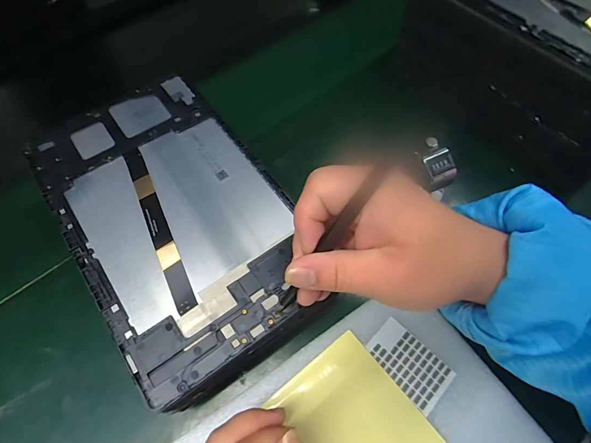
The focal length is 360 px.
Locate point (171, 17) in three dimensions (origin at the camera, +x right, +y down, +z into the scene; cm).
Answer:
(-21.5, -35.1, 60.0)

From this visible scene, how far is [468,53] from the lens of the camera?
37.0 centimetres

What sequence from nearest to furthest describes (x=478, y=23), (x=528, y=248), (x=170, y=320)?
(x=528, y=248) < (x=170, y=320) < (x=478, y=23)

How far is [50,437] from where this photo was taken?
25.3 cm

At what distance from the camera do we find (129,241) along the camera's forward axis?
24.6 cm

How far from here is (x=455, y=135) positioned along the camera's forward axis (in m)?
0.44

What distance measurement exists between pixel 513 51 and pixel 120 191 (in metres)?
0.36

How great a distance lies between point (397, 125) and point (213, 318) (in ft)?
1.19

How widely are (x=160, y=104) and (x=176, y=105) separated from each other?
1.4 centimetres

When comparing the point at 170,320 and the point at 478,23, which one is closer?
the point at 170,320

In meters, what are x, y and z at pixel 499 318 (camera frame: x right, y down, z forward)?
(0.110, 0.053, 0.201)

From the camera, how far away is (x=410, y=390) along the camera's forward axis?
27.9 cm

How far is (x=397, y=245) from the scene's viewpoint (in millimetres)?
186

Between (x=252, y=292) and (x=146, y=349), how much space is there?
2.88 inches

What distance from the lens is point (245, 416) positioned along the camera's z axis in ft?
0.73

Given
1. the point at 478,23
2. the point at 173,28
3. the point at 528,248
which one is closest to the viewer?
the point at 528,248

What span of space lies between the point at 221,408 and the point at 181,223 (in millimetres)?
143

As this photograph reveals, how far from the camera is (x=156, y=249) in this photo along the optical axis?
0.24 metres

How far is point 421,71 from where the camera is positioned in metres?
0.42

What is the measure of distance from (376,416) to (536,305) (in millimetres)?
142

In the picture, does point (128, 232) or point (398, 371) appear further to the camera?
point (398, 371)

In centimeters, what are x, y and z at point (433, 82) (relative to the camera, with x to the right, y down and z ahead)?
(15.6, -15.9, 41.7)

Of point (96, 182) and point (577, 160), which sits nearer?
point (96, 182)
